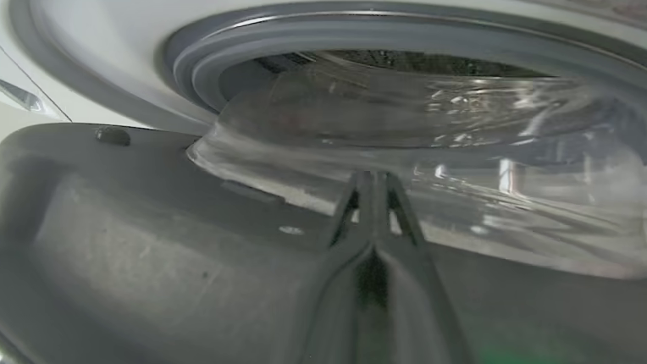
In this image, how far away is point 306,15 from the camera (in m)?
0.145

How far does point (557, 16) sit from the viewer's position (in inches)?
4.64

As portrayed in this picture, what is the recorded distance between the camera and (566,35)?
126mm

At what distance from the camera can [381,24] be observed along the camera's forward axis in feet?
0.461
